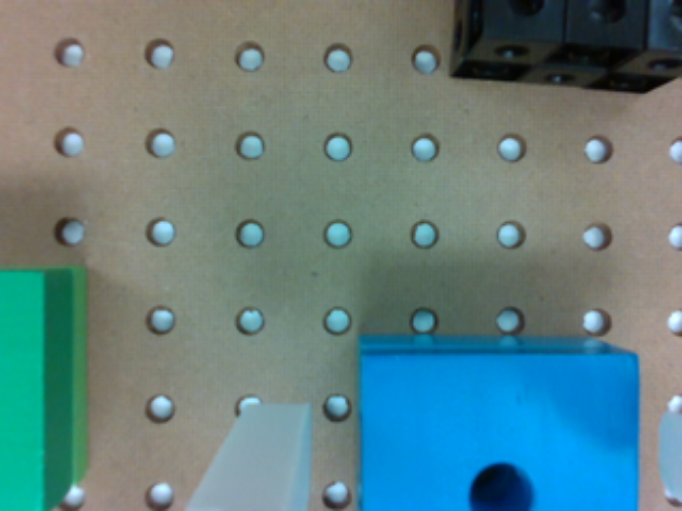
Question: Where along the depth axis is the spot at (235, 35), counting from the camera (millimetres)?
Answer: ~188 millimetres.

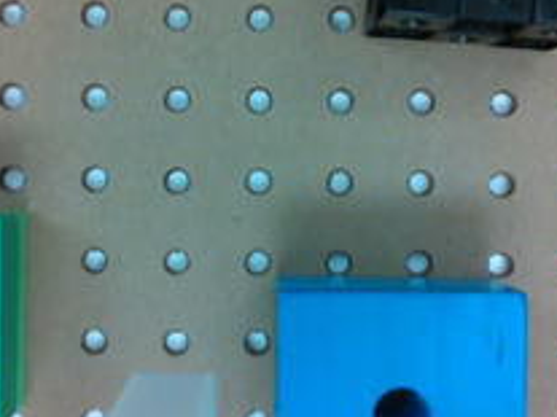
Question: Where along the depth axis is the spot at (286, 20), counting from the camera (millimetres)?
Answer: ~254 millimetres.

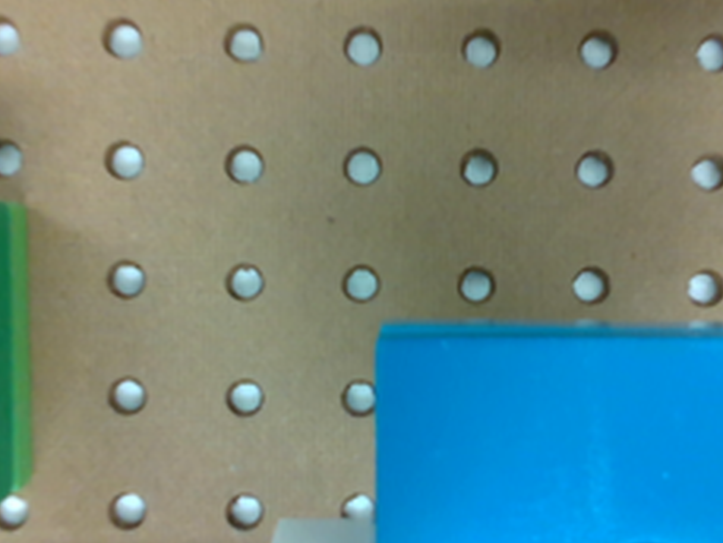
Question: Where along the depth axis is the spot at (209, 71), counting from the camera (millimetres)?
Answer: ~209 millimetres.

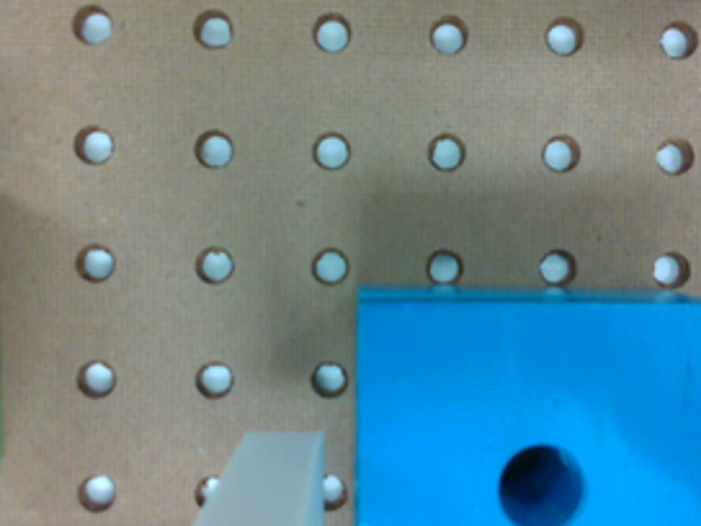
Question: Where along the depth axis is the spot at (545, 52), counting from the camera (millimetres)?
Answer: ~173 millimetres.

